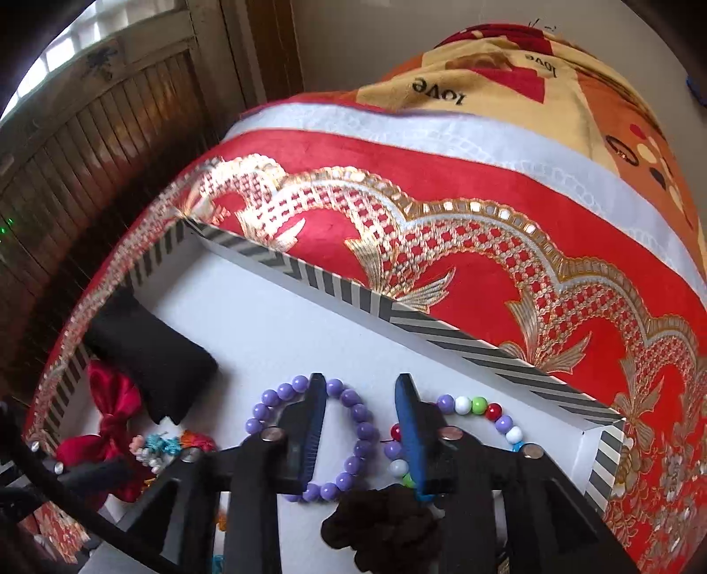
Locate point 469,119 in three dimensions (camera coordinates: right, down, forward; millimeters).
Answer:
(94, -161, 169)

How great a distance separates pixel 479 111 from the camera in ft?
0.552

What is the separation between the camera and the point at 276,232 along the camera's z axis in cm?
18.7

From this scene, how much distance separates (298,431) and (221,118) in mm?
573

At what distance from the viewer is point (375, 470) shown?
0.382ft

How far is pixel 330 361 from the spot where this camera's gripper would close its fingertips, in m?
0.025

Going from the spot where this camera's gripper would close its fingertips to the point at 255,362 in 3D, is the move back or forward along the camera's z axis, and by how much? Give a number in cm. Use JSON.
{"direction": "forward", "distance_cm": 2.0}

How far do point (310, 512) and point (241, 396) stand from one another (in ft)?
0.243

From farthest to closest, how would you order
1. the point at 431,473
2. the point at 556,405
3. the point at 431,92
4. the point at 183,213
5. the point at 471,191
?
1. the point at 183,213
2. the point at 431,92
3. the point at 471,191
4. the point at 556,405
5. the point at 431,473

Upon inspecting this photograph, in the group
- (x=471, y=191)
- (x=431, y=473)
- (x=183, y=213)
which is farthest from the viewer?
(x=183, y=213)

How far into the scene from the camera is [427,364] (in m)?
0.141

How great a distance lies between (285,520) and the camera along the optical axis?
0.104 m

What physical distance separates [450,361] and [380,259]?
74 millimetres

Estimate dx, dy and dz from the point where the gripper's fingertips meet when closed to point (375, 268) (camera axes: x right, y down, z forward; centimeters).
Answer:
(1.1, -6.4, 3.7)

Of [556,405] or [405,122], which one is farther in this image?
[405,122]

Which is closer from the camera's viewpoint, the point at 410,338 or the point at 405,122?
the point at 410,338

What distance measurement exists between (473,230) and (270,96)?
55.1cm

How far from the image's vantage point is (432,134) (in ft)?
0.593

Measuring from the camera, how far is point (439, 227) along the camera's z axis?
0.520 ft

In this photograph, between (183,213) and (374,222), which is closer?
(374,222)

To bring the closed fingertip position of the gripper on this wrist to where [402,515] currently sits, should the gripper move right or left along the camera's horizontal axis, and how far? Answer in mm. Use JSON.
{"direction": "right", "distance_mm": 18}

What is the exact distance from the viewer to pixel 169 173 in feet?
1.159

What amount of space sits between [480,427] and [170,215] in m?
0.338

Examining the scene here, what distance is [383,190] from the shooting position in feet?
0.581

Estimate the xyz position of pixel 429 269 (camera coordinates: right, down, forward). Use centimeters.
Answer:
(4.4, -2.7, 15.8)

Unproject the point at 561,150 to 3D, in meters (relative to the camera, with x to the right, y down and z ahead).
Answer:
(0.162, -0.128, 0.139)

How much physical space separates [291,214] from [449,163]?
0.124 metres
